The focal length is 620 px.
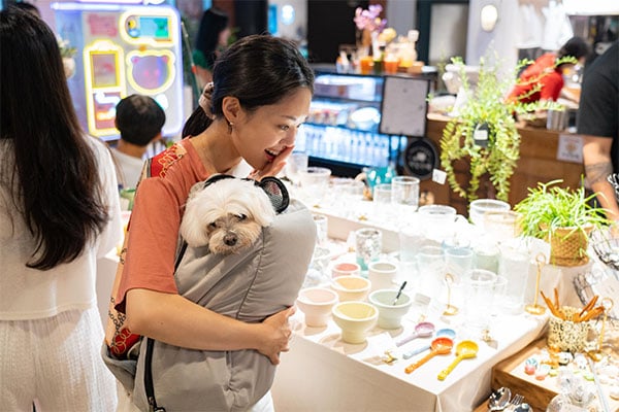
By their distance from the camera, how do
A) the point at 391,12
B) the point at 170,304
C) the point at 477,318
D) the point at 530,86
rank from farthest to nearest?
the point at 391,12, the point at 530,86, the point at 477,318, the point at 170,304

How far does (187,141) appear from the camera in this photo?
1426mm

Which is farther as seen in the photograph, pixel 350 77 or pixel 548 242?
pixel 350 77

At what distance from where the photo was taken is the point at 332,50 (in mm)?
8617

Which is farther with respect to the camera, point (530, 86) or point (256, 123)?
point (530, 86)

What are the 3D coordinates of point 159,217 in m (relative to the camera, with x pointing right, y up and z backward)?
(-0.30, -0.02, -1.25)

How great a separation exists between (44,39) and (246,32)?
7.08 meters

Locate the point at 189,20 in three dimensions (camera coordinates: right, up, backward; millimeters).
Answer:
(-1471, 2280, -7555)

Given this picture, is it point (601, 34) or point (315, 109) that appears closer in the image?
point (315, 109)

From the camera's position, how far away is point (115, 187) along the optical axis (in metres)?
1.92

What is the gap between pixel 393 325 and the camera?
1.91 m

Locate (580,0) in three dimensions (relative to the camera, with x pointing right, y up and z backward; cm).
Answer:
(106, 80, -241)

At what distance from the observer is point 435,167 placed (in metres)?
4.36

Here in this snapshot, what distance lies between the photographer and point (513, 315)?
1.99 metres

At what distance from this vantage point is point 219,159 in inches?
56.2

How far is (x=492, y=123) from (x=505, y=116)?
0.07m

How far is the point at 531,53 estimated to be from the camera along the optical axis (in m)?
5.07

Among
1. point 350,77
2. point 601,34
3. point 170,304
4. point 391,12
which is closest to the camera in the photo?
point 170,304

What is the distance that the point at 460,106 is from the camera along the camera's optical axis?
323cm

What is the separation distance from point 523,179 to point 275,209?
350 centimetres

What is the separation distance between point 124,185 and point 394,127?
80.8 inches

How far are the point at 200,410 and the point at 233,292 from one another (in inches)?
10.4

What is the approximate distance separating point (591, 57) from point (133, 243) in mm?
4709
